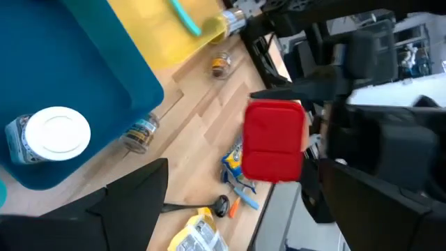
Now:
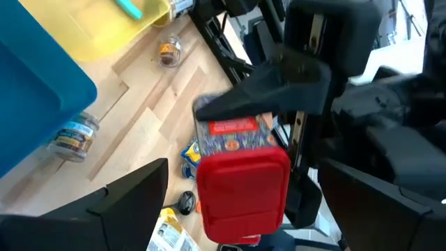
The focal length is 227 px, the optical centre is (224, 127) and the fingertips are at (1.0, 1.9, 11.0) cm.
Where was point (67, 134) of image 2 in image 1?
[136, 128]
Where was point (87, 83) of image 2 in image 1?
[157, 87]
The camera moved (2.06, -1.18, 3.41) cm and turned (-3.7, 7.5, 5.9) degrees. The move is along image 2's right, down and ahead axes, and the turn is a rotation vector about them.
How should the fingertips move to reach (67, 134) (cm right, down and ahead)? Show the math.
Match in image 1: (136, 128)
Lens distortion: small
With the camera's turn undone = (136, 128) rotated by (3.7, -7.5, -5.9) degrees = (100, 124)
Disparity in x = 100 - 67 = 33 px
Pixels from centre = 100 - 224 = -124 px
Depth = (focal length · move right - pixels from centre · move ahead) / disparity = (227 · 2.06 - (-124) · 3.41) / 33 = (467.62 - (-422.84)) / 33 = 890.46 / 33 = 27.0 cm
Right of the camera ≈ -19.0 cm
Down from the camera ≈ 0.8 cm
Offset = (right, down, depth) - fingertips = (-19.0, 0.8, 27.0) - (1.0, 1.9, 11.0) = (-20.0, -1.1, 16.0) cm
Between the fingers? no
